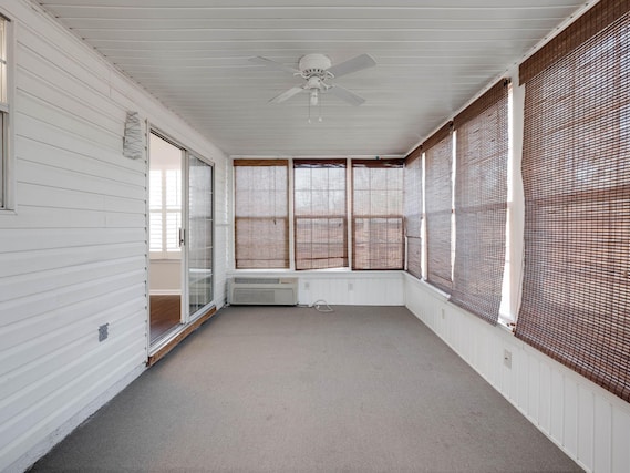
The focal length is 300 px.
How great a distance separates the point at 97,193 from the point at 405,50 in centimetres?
246

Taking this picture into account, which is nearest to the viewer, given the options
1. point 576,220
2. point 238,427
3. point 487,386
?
point 576,220

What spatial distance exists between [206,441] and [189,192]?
9.24ft

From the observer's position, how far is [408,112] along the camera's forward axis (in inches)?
129

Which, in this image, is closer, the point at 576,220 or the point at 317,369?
the point at 576,220

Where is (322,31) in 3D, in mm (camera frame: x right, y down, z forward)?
(54, -1305, 1935)

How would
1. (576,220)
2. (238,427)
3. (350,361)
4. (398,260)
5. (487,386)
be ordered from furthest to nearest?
(398,260)
(350,361)
(487,386)
(238,427)
(576,220)

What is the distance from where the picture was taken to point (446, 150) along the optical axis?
11.2 feet

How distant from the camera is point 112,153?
2.48m

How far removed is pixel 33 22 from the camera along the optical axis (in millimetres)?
1820

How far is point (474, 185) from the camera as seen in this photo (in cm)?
273

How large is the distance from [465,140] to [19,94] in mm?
3325

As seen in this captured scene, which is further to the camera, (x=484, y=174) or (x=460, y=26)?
(x=484, y=174)

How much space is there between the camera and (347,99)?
2383mm

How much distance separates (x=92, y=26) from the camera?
199 cm

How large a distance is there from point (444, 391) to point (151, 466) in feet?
6.75

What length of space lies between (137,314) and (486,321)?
2987 mm

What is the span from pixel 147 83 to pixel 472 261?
10.9 feet

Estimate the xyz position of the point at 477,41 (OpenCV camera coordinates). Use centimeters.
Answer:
(111, -132, 201)

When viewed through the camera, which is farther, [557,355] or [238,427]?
[238,427]

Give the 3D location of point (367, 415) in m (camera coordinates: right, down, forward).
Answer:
(0.37, 1.25, 2.10)

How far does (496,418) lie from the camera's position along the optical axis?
2.03 metres

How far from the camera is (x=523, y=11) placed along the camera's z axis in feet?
5.63
